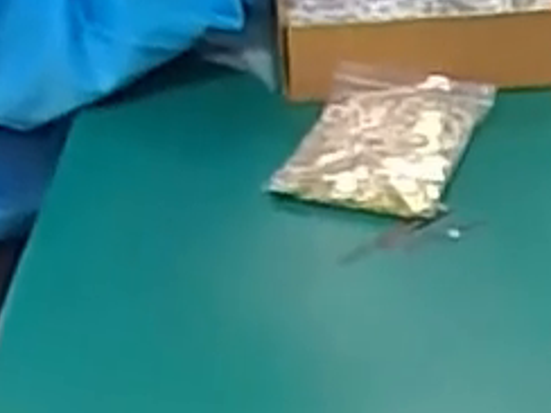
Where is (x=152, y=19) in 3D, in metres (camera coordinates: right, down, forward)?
(-0.078, -0.119, 0.858)

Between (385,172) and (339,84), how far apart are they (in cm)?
15.1

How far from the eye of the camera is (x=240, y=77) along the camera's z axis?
0.869 meters

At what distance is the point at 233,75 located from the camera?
2.856ft

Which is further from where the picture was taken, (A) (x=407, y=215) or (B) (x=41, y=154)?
(B) (x=41, y=154)

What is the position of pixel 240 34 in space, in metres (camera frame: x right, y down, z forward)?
(-0.022, -0.110, 0.861)

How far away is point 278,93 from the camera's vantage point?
2.746ft

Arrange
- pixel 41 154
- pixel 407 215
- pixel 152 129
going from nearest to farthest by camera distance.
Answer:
pixel 407 215, pixel 152 129, pixel 41 154

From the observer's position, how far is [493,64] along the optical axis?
83.2 centimetres

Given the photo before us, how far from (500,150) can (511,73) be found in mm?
74

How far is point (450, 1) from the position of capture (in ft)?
2.972

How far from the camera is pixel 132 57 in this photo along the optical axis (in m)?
0.866

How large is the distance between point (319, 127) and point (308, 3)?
6.73 inches

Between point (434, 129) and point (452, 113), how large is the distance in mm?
42

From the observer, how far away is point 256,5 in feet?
2.825

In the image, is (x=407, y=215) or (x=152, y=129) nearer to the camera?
(x=407, y=215)

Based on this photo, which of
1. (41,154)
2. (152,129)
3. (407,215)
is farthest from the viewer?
(41,154)

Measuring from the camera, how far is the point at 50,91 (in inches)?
33.71

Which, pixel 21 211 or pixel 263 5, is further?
pixel 21 211

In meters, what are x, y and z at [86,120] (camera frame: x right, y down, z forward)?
(-0.114, -0.052, 0.820)

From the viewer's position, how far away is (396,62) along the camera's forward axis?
840mm
